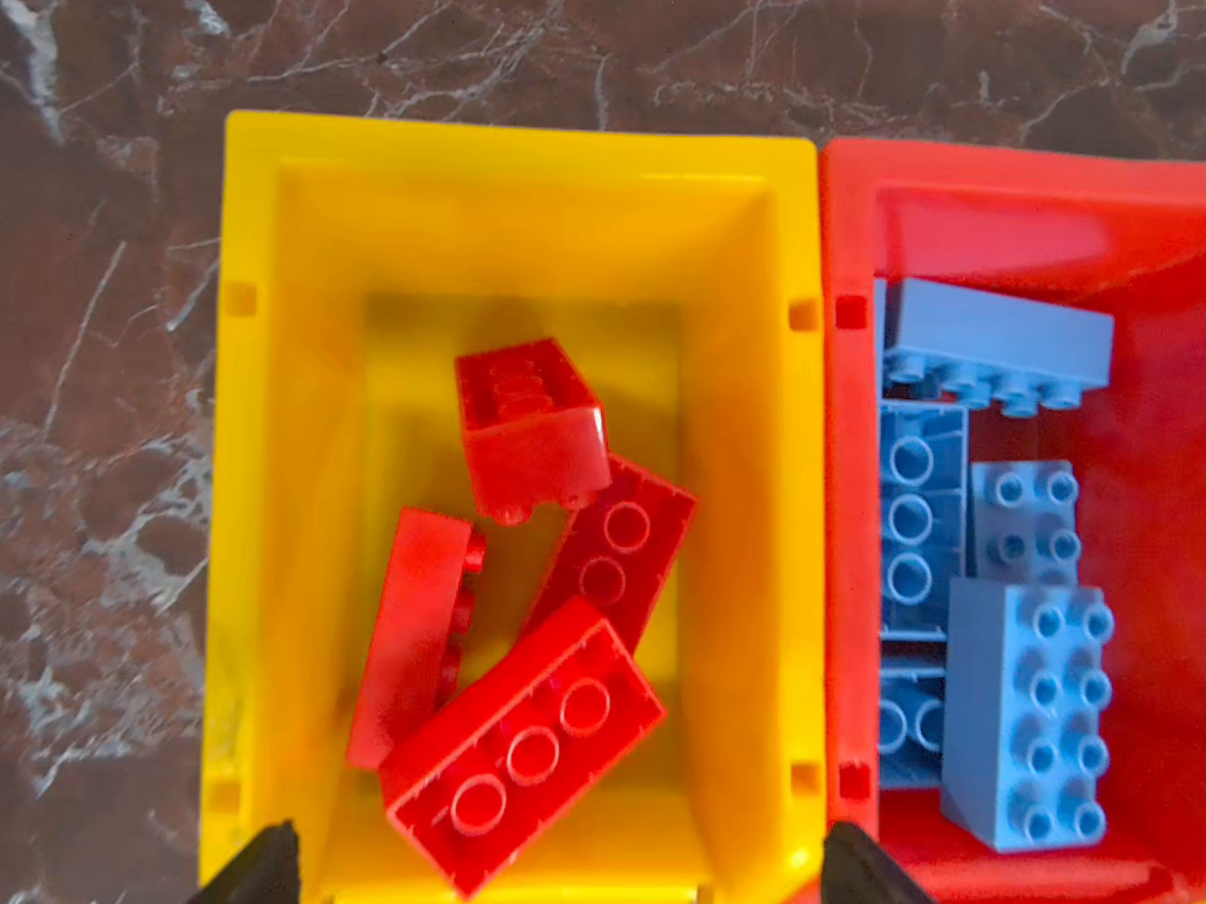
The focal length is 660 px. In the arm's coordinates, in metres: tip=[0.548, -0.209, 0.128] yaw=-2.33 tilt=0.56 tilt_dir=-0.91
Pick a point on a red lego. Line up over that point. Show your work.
Red lego: at (514, 750)
Going straight down, the gripper lands at: (536, 738)
Gap right in the image ≈ -0.006 m
Gap up in the image ≈ -0.003 m
Image right, in the arm's axes = (cos(yaw), sin(yaw)) = (cos(-2.33), sin(-2.33)) = (-0.688, -0.725)
Image up, in the arm's axes = (-sin(yaw), cos(yaw)) = (0.725, -0.688)
Move = gap right * image right + gap up * image up = -0.006 * (-0.688, -0.725) + (-0.003) * (0.725, -0.688) = (0.002, 0.006) m
Target = tip + move = (0.548, -0.209) + (0.002, 0.006) = (0.550, -0.203) m
Distance to move = sqrt(0.002^2 + 0.006^2) = 0.006 m
Lined up before moving (within 0.02 m)? 0.006 < 0.02, so yes
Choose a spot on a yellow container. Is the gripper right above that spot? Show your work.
Yellow container: at (416, 245)
Going straight down, the gripper lands at: (536, 738)
Gap right in the image ≈ -0.030 m
Gap up in the image ≈ 0.114 m
Image right, in the arm's axes = (cos(yaw), sin(yaw)) = (cos(-2.33), sin(-2.33)) = (-0.688, -0.725)
Image up, in the arm's axes = (-sin(yaw), cos(yaw)) = (0.725, -0.688)
Move = gap right * image right + gap up * image up = -0.030 * (-0.688, -0.725) + 0.114 * (0.725, -0.688) = (0.103, -0.057) m
Target = tip + move = (0.548, -0.209) + (0.103, -0.057) = (0.651, -0.266) m
Distance to move = sqrt(0.103^2 + (-0.057)^2) = 0.118 m
Lined up (within 0.02 m)? 0.118 >= 0.02, so no
